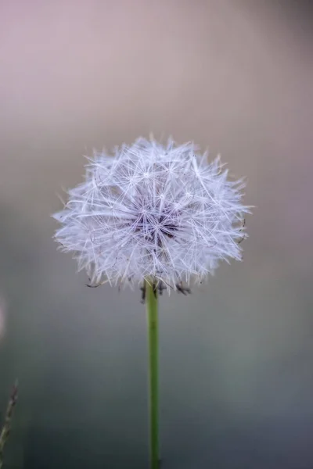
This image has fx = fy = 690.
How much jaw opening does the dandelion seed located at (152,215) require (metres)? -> 0.044 m
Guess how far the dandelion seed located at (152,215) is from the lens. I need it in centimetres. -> 15.6 cm
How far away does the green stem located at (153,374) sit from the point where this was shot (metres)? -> 0.149 m
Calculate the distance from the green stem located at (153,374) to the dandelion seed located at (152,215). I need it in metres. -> 0.035 m
